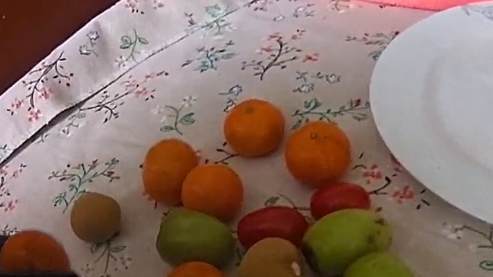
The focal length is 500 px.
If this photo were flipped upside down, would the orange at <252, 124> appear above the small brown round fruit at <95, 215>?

no

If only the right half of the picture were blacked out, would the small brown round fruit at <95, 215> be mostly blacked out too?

no

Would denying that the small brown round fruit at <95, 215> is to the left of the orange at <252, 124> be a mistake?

yes

